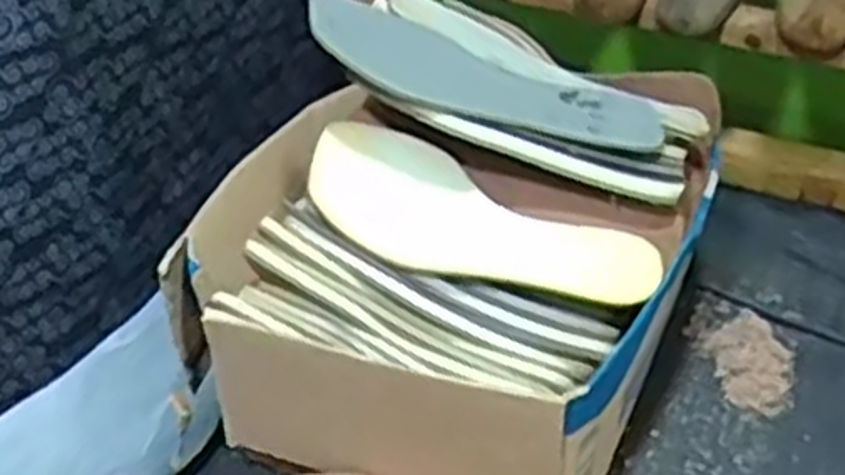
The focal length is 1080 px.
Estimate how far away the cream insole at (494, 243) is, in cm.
74.2
